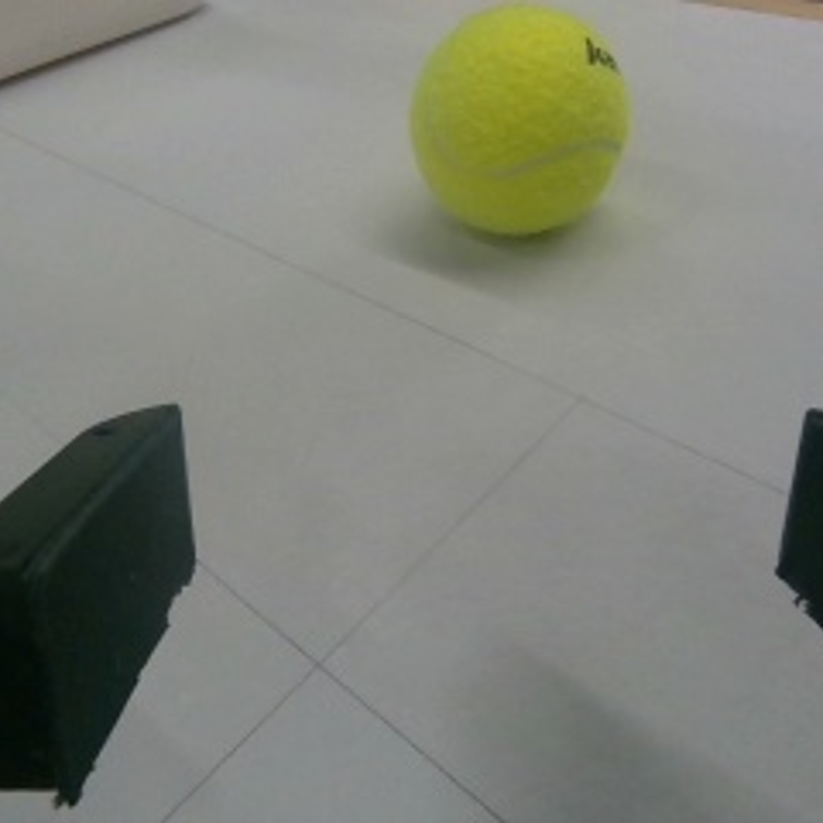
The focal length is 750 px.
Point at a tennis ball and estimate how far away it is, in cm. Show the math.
Position in the image: (522, 104)
Endpoints: (413, 120), (625, 120)
Span in pixels = 625 - 413 = 212 px
Real span ~ 6.1 cm
Distance from the camera = focal length * real span / span in pixels = 750 * 6.1 / 212 = 21.6 cm
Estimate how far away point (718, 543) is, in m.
0.158
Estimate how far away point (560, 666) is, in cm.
14.0
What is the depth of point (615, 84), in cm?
21.0
